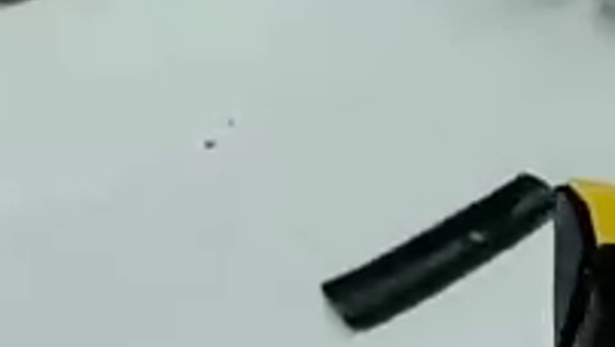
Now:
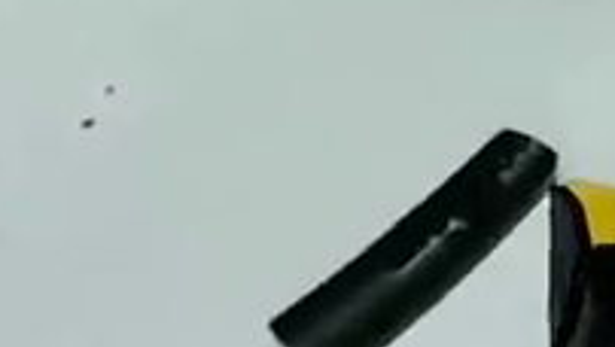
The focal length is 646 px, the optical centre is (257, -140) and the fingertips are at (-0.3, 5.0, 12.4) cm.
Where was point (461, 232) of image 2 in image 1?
[479, 242]
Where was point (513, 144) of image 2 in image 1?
[527, 186]
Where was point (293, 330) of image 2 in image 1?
[339, 292]
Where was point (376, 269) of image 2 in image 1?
[408, 258]
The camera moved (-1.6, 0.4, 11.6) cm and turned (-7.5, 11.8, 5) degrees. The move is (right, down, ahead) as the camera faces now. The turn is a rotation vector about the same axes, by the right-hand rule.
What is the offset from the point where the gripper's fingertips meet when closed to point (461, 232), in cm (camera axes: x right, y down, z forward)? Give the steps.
In image 1: (479, 242)
Lens distortion: too large to triangulate
Depth by eye: about 23.6 cm
Right of the camera: about 8.8 cm
Down from the camera: about 16.1 cm
From the fingertips = (right, down, depth) - fingertips = (8.8, 16.1, 23.6) - (-0.3, 5.0, 12.4) = (9.1, 11.1, 11.2) cm
If I closed now, would that point be between the fingertips? no
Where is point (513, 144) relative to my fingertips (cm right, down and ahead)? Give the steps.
In image 1: (527, 186)
Lens distortion: too large to triangulate
Depth by eye: about 26.8 cm
Right of the camera: about 12.1 cm
Down from the camera: about 13.5 cm
From the fingertips = (right, down, depth) - fingertips = (12.1, 13.5, 26.8) - (-0.3, 5.0, 12.4) = (12.4, 8.5, 14.4) cm
If I closed now, would that point be between the fingertips? no
